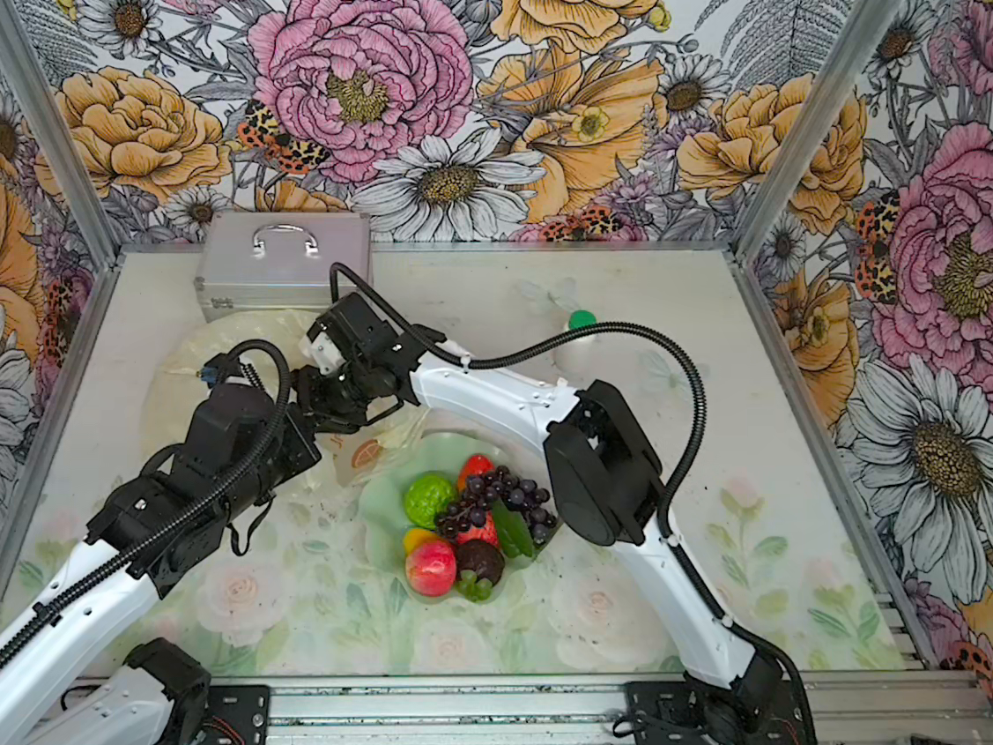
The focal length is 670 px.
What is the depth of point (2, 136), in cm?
96.8
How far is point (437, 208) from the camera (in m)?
1.228
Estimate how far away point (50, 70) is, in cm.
102.0
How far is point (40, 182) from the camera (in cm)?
106.6
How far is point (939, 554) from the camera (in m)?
0.840
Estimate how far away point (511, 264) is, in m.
1.223
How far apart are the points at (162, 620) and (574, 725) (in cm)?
50.3
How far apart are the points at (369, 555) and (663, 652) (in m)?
0.374
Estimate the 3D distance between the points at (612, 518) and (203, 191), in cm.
90.1
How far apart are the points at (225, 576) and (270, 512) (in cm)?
26.1
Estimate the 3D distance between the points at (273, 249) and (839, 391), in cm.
89.4
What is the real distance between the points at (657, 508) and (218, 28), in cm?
84.9
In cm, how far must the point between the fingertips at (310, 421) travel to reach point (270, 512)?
14.0
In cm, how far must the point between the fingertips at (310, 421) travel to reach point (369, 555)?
19.5
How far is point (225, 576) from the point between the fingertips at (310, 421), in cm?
25.4
